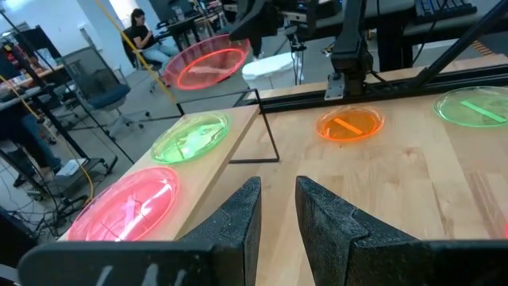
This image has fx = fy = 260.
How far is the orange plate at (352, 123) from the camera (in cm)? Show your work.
Real size ≈ 15.5 cm
Edge pixels: (316, 123), (382, 123)
Size in pixels = 382 - 316 = 66 px
Depth = focal length × real size / size in pixels = 260 × 15.5 / 66 = 61.1 cm
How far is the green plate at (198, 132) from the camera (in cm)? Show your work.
Real size ≈ 16.0 cm
Edge pixels: (152, 158), (230, 116)
Size in pixels = √((230 - 152)² + (158 - 116)²) = 89 px
Depth = focal length × real size / size in pixels = 260 × 16.0 / 89 = 46.7 cm
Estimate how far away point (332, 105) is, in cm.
71.9
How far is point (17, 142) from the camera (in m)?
2.45
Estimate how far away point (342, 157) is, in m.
0.53
